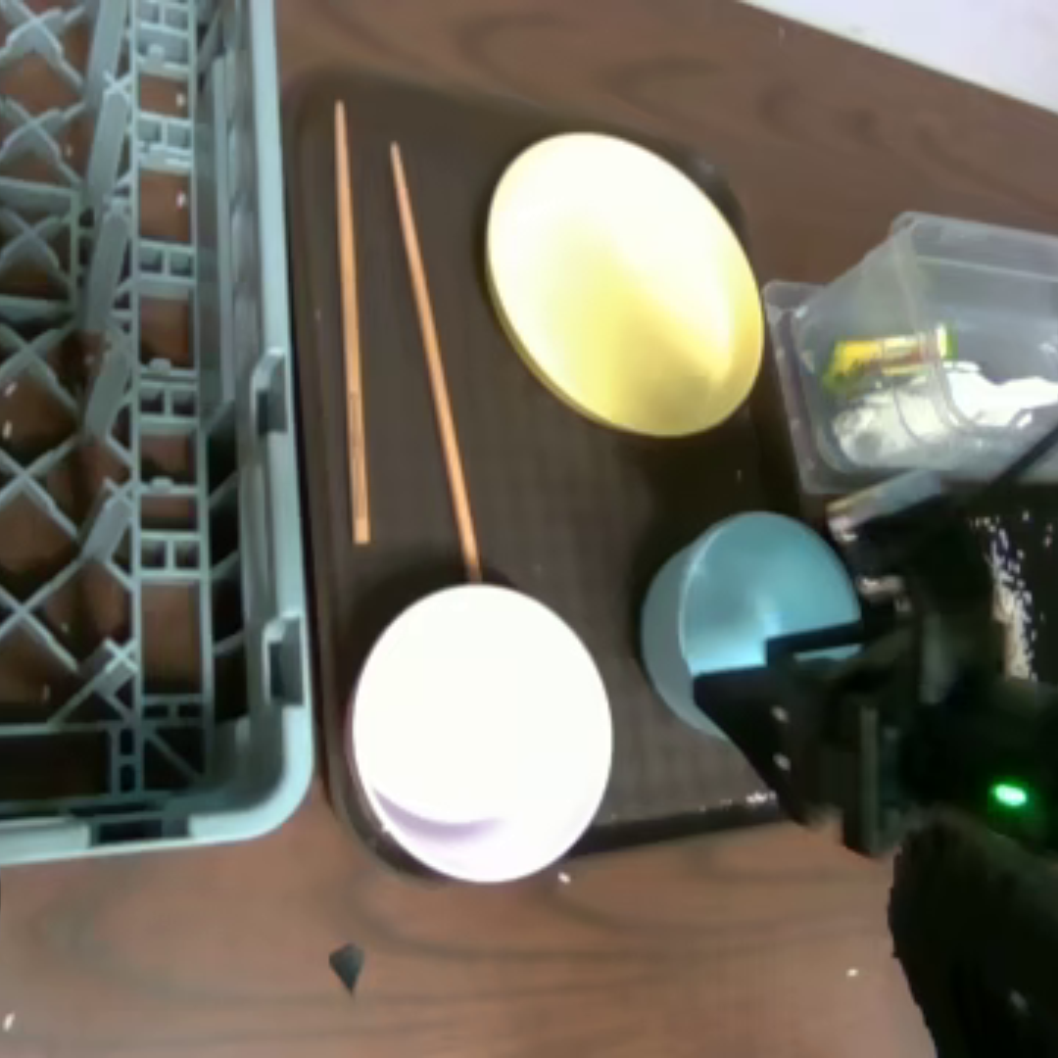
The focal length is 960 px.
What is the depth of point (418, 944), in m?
0.410
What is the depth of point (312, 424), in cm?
44.7
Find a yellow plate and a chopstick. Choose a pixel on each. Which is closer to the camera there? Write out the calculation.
Yellow plate: at (621, 283), depth ~ 54.6 cm
Chopstick: at (418, 280), depth ~ 49.1 cm
Depths: 49.1 < 54.6
Answer: chopstick
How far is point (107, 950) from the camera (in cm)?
35.9
